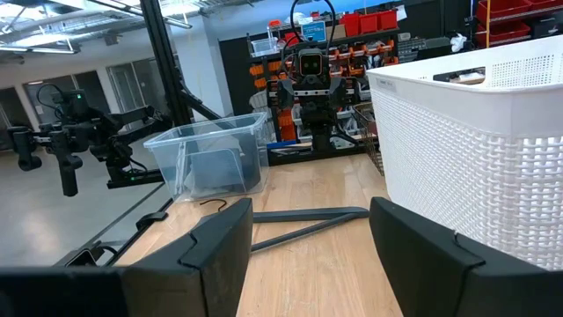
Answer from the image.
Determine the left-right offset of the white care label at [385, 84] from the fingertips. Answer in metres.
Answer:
right 0.122
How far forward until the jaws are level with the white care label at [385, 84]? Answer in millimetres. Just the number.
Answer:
278
